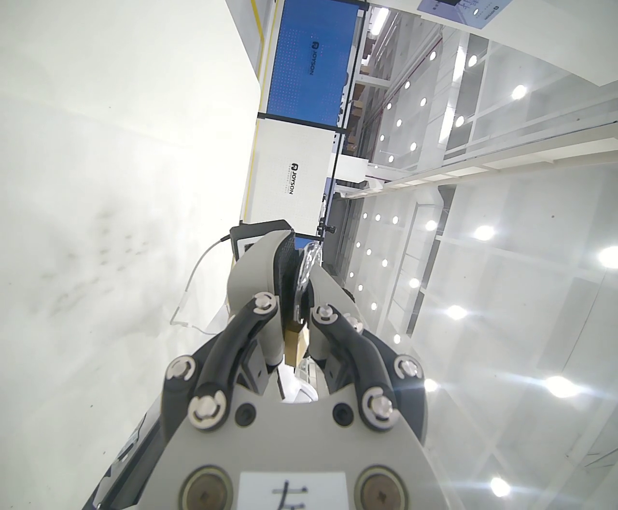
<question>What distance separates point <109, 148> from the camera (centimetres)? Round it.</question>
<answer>Measured from the camera, point <109, 148> is 17 cm away.</answer>
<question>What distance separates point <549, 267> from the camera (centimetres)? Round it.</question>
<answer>Measured from the camera, point <549, 267> is 407 cm away.</answer>
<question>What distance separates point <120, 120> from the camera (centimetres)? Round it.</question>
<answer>Measured from the camera, point <120, 120> is 17 cm away.</answer>
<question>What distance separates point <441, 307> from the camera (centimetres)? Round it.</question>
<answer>Measured from the camera, point <441, 307> is 581 cm away.</answer>
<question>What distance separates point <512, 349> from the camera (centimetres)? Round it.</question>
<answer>Measured from the camera, point <512, 349> is 443 cm away.</answer>
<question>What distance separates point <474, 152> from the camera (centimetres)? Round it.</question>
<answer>Measured from the camera, point <474, 152> is 515 cm away.</answer>
